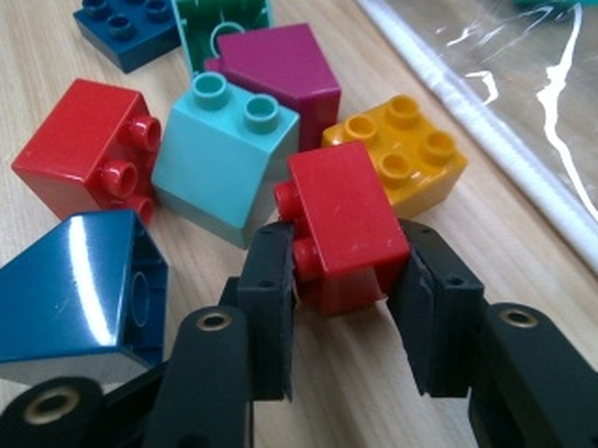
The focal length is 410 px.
In this image, the depth of the surface at (92, 98) is roughly 10.7cm.
The surface at (103, 139) appears at a camera distance of 10.1cm.
The photo places the surface at (178, 273) at a depth of 11.7cm.
Going straight from the surface at (103, 139) to the surface at (342, 299) covers 7.0cm.
